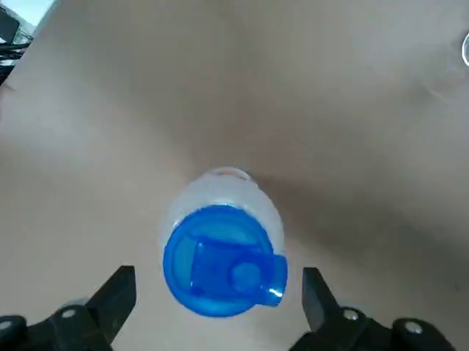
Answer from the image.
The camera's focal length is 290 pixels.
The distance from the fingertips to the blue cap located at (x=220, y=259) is 1.4 centimeters.
